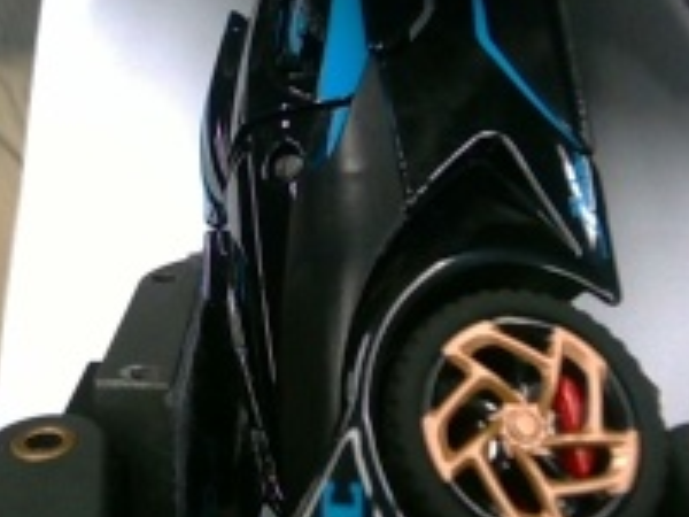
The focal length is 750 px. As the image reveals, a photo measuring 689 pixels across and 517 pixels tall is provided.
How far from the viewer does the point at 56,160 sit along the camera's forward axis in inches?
5.50

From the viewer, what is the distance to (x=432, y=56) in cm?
8.1

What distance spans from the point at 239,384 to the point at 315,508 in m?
0.018

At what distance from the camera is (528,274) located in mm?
75

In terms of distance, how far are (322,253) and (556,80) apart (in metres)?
0.032

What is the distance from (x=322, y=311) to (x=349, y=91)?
24 millimetres

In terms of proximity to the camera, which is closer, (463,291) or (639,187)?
(463,291)

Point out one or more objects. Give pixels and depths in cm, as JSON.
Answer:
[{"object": "car", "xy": [397, 160], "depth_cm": 7.7}]

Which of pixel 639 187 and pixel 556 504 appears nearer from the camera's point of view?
pixel 556 504

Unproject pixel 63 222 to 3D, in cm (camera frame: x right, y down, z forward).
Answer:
(-5.2, -0.7, 13.4)

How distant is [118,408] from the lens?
0.069m

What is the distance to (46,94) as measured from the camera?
0.146 meters

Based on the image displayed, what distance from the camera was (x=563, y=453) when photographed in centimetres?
6.7

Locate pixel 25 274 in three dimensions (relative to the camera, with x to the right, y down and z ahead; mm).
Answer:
(-57, 3, 129)

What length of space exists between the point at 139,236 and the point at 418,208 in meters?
0.074

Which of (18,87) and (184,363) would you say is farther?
(18,87)

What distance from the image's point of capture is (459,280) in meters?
0.074

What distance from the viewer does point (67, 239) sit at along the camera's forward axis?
13.3 cm
